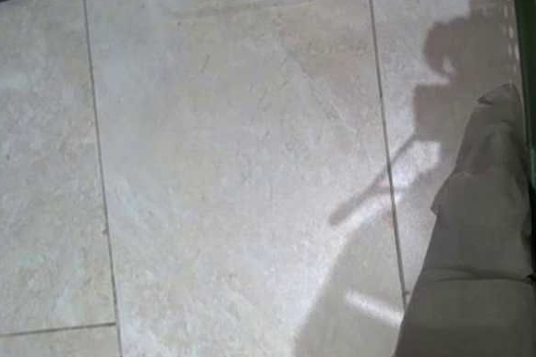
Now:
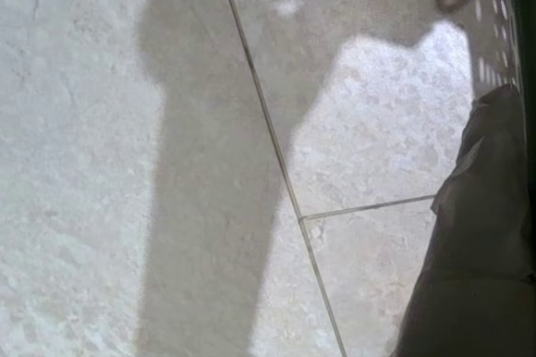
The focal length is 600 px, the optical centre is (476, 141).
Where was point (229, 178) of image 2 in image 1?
[360, 258]
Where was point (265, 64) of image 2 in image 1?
[399, 179]
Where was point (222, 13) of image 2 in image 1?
[378, 145]
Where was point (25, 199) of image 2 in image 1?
[219, 262]
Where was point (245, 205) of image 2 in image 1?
[367, 280]
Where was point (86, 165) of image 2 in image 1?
[267, 240]
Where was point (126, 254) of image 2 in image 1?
[274, 312]
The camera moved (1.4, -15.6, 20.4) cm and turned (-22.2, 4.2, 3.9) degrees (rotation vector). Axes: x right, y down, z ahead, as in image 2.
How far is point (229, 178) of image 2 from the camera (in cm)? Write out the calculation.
Match in image 1: (360, 258)
Lens distortion: small
Corrected for the turn = (360, 258) rotated by (22.2, -4.2, -3.9) degrees = (314, 32)
Shift in y = 32 - 178 = -146 px
Pixels from centre = 32 - 141 = -109 px
Depth = (focal length × move down - pixels from centre × move ahead) / shift = (600 × (-15.6) - (-109) × 20.4) / (-146) = (-9360 - (-2223.6)) / (-146) = -7136.4 / (-146) = 48.9 cm
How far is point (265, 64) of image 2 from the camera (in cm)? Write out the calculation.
Match in image 1: (399, 179)
Lens distortion: small
Corrected for the turn = (399, 179) rotated by (22.2, -4.2, -3.9) degrees = (343, -54)
Shift in y = -54 - 64 = -118 px
Pixels from centre = -54 - 141 = -195 px
Depth = (focal length × move down - pixels from centre × move ahead) / shift = (600 × (-15.6) - (-195) × 20.4) / (-118) = (-9360 - (-3978)) / (-118) = -5382 / (-118) = 45.6 cm
